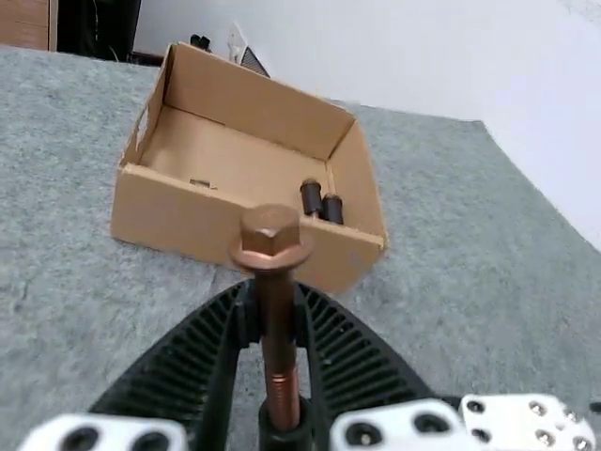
Quick one: point (568, 25) or the copper bolt seen at (270, 283), which is farther out from the camera?
Options: the copper bolt seen at (270, 283) | point (568, 25)
point (568, 25)

Tell me how far into the scene point (460, 296) sits, measured from the camera.
Options: 21.4 centimeters | 75.5 centimeters | 141.8 centimeters | 40.2 centimeters
40.2 centimeters

What depth does the camera see point (326, 38) at?
Options: 95.9 centimeters | 159.4 centimeters
95.9 centimeters

So how far away from us is point (208, 98) in this picture?
Options: 40.9 centimeters | 20.7 centimeters | 5.3 centimeters | 10.4 centimeters
40.9 centimeters

What's the distance from my viewpoint to point (276, 348)?
Options: 12.5 centimeters | 8.5 centimeters
12.5 centimeters

which of point (242, 135) and point (94, 340) does the camera see from farther away
Options: point (94, 340) | point (242, 135)
point (242, 135)

Point (326, 38) and the copper bolt seen at (270, 283): distance?
Options: 46.9 centimeters | 23.1 centimeters | 94.9 centimeters | 11.4 centimeters
94.9 centimeters

In three-dimensional space, how far apart are point (208, 98) and point (460, 296)?
Options: 30.3 centimeters | 54.4 centimeters | 175.2 centimeters | 97.6 centimeters
30.3 centimeters

